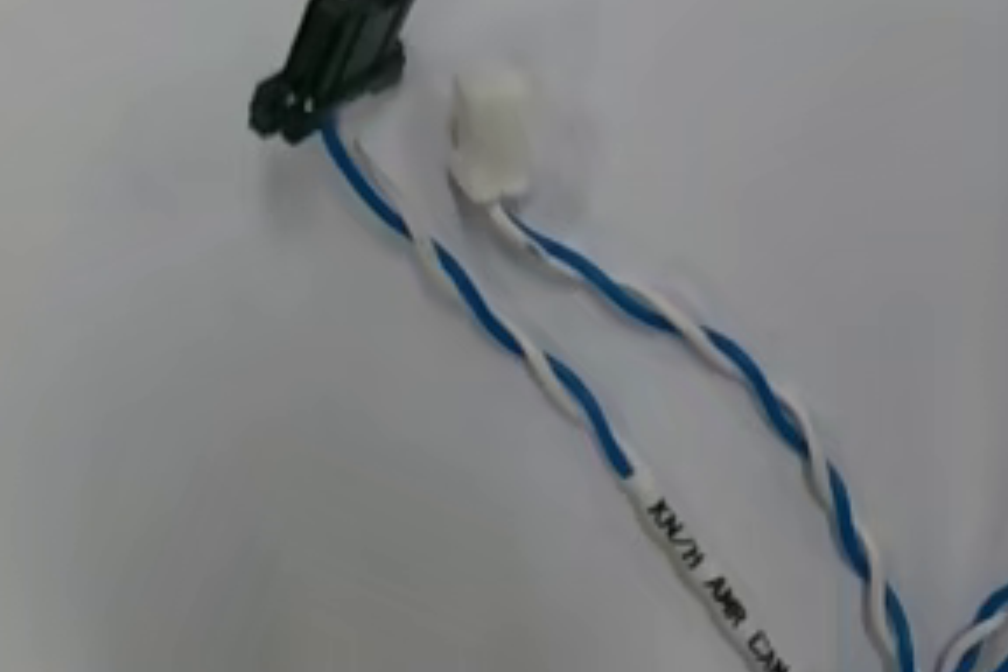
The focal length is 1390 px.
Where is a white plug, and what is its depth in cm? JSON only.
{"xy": [488, 124], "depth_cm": 10.5}
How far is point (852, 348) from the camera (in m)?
0.111
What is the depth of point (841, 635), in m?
0.117
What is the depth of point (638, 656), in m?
0.117
